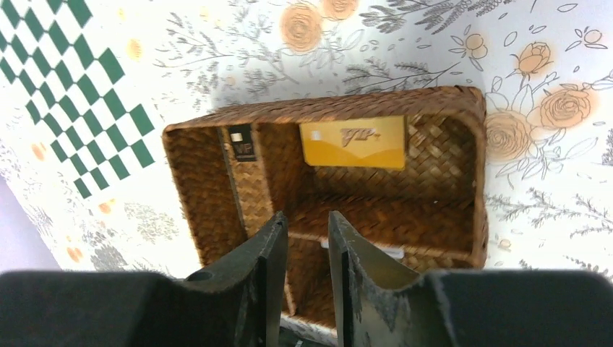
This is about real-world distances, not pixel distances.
Going straight from point <229, 91> to point <302, 166> covers 12 centimeters.
As the crow flies, point <57, 190> to point <549, 54> is 79 centimeters.
In this photo, of point <302, 166> and point <125, 129>, the one closer to the camera is point <302, 166>.
Looking at point <455, 313> and point <549, 54>, the one further back is point <549, 54>.
The distance between the lens and point <229, 91> is 33 centimeters.
From where the picture was taken, point <199, 66> is about 33 centimeters away.
The depth of point <57, 190> is 62 centimeters.
In the real scene, point <125, 129> and point <455, 313> are separated by 49 centimeters, point to point.
